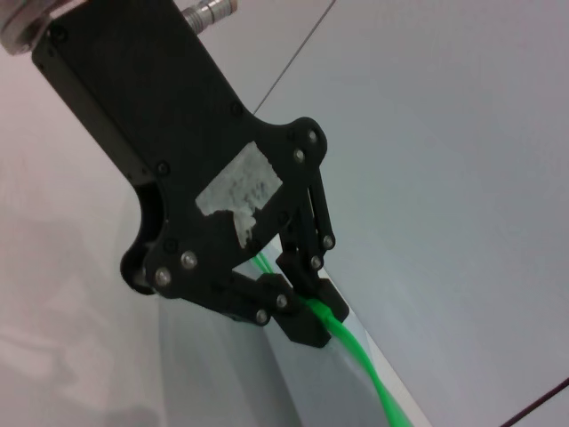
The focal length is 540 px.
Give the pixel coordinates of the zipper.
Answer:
[365,366]

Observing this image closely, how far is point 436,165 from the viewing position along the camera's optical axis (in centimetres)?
47.1

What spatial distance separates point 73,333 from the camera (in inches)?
12.31

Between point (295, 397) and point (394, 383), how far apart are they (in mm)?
133

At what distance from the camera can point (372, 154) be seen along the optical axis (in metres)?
0.516

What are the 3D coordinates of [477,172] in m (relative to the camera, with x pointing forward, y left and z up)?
(0.447, -0.155, 0.035)

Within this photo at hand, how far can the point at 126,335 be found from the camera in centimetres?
33.4

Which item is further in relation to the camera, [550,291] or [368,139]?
[368,139]

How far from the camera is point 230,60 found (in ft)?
2.171

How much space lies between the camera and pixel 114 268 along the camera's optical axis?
0.367m

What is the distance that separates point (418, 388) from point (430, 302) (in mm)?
76

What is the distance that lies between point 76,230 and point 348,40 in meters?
0.324

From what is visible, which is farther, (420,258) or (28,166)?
(420,258)

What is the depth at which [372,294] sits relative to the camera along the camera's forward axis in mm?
511

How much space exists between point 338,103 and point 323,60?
5.3cm

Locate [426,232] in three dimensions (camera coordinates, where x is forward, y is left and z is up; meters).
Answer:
(0.474, -0.119, -0.016)

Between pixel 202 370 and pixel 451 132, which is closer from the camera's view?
pixel 202 370

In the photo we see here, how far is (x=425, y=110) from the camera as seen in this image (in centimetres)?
48.1
